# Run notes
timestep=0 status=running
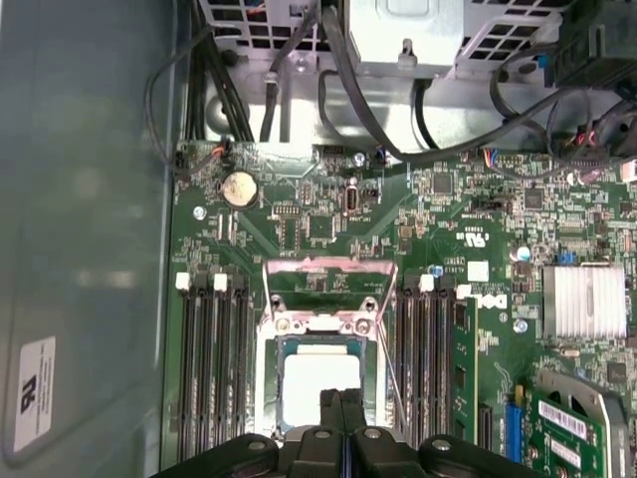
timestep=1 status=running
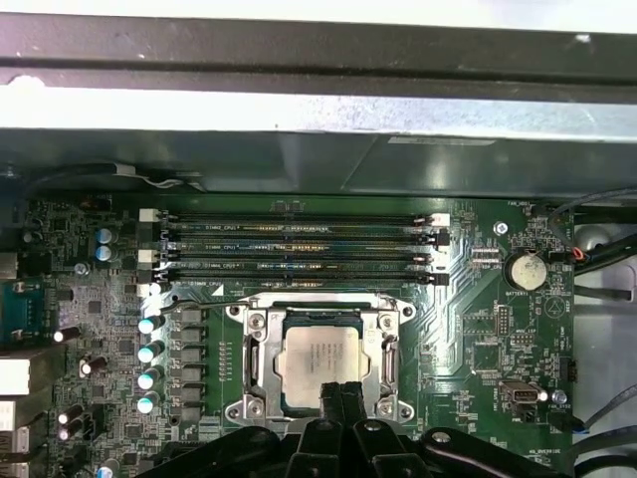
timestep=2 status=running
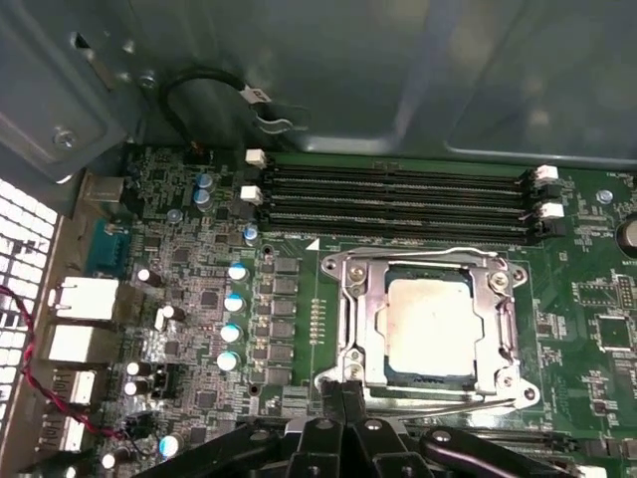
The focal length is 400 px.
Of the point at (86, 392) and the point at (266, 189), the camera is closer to the point at (86, 392).
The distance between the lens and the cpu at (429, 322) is 7.3 in.
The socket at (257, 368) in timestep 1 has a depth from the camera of 8.3 in.
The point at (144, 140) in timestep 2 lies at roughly 8.5 in from the camera.
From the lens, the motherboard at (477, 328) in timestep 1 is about 8.7 in away.
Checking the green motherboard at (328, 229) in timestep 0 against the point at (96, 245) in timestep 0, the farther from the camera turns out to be the green motherboard at (328, 229) in timestep 0.
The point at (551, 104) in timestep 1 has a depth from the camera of 2.7 in.
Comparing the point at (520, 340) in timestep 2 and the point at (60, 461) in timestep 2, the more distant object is the point at (520, 340) in timestep 2.
